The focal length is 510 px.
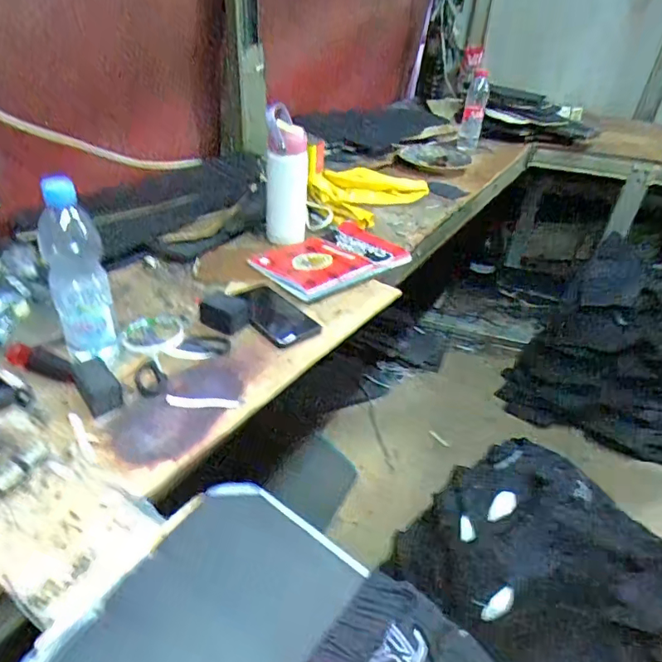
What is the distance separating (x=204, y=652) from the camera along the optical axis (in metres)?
0.400

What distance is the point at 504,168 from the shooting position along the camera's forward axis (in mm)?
1503

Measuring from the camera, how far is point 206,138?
1.174 metres

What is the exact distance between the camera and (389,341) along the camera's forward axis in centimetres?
191.4

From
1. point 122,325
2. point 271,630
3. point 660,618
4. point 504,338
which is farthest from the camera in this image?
point 504,338

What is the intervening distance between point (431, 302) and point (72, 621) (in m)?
1.840

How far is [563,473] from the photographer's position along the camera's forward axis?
0.935 meters

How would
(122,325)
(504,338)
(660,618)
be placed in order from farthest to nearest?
(504,338) > (660,618) > (122,325)

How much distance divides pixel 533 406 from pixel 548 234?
86.3cm

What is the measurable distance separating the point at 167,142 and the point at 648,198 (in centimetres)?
153.8

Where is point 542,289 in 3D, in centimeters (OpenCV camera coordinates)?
(92.9, -18.1, 225.9)

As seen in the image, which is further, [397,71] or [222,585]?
[397,71]

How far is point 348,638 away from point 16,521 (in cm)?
32.2

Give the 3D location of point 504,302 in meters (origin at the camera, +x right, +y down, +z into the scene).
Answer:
(0.748, -0.123, 2.209)

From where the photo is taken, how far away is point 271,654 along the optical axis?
15.83 inches

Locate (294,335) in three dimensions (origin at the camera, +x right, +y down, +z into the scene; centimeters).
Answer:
(-5.2, 0.7, 73.8)

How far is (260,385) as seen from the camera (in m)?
0.655

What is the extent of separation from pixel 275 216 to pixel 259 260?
0.586 feet

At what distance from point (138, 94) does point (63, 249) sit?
690 millimetres

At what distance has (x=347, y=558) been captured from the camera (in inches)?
18.44

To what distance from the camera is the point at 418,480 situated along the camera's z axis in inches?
60.67

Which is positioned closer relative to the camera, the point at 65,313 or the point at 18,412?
the point at 18,412

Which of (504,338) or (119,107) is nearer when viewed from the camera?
(119,107)
